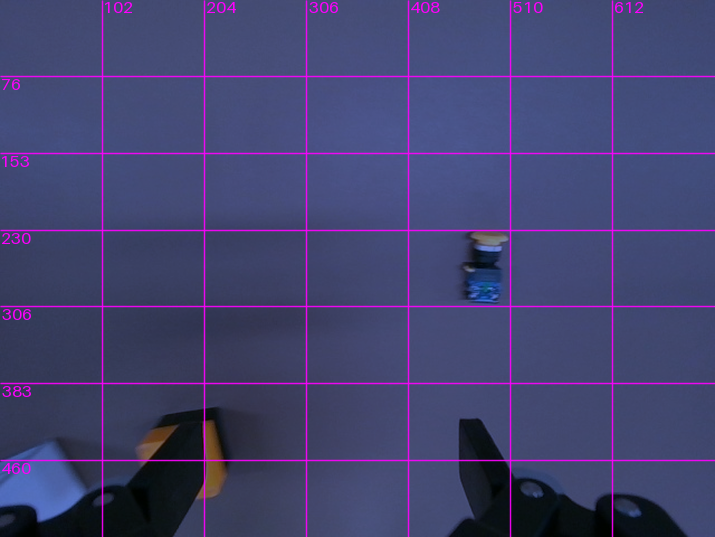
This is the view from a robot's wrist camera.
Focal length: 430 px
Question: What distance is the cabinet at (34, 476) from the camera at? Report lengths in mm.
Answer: 487

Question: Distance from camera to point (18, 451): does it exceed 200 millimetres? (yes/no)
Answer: Yes.

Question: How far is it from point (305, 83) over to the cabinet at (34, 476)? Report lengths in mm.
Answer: 534

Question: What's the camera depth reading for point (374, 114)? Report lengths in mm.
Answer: 466

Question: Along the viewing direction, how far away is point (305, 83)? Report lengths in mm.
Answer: 459

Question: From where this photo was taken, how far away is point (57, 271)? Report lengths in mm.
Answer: 496

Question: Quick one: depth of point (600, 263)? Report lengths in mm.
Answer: 505

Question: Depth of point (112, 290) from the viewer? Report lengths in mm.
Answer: 502

